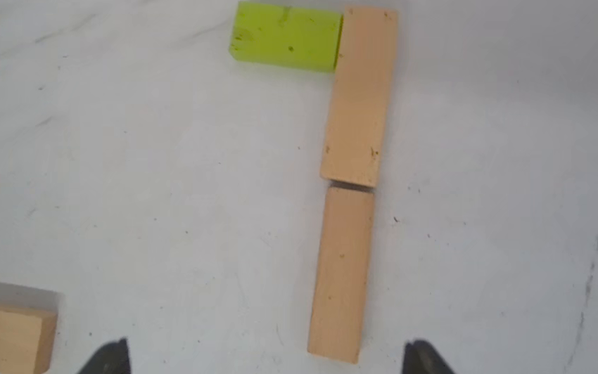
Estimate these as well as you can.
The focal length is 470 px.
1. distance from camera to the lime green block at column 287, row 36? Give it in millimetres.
248 millimetres
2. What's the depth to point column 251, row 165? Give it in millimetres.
262 millimetres
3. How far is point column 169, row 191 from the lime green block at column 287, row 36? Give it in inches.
4.1 inches
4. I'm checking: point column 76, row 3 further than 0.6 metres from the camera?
no
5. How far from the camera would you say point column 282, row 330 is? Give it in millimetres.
257 millimetres
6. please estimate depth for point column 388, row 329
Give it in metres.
0.251 metres
